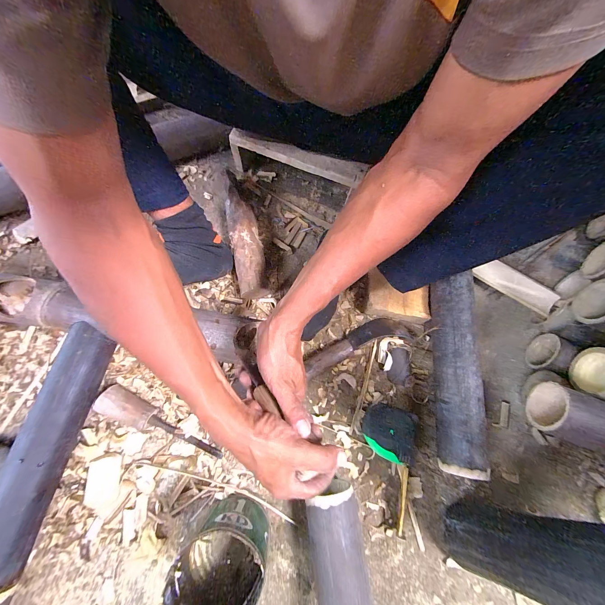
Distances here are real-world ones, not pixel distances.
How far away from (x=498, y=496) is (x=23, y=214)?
1.004 meters

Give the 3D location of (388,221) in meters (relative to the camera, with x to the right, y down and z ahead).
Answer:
(0.087, -0.082, 0.260)

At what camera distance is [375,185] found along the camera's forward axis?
26.8cm

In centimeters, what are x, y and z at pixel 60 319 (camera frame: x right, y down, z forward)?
(-37.5, 2.6, 39.7)

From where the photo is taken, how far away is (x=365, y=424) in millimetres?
422

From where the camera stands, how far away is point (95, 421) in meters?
0.412

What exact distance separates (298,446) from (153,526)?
29.9 cm

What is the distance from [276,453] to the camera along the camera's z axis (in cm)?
25.3

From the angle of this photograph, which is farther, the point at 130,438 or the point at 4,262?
the point at 4,262

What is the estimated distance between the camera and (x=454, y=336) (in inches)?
16.42

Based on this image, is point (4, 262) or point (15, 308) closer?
point (15, 308)

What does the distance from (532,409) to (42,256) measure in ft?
2.955

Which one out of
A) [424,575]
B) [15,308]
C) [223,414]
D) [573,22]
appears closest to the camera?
[573,22]

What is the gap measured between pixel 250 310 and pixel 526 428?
20.67 inches

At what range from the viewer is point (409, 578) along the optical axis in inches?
14.27

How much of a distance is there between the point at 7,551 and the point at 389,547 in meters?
0.493

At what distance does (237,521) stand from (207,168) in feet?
2.158

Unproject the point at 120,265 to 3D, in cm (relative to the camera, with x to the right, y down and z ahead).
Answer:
(-15.6, -3.2, 22.1)

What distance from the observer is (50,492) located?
351 millimetres

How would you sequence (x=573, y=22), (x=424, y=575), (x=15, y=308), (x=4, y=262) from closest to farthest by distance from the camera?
(x=573, y=22) < (x=424, y=575) < (x=15, y=308) < (x=4, y=262)

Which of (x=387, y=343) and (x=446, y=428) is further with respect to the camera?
(x=387, y=343)

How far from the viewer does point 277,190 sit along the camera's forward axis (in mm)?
585

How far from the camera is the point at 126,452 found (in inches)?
15.73
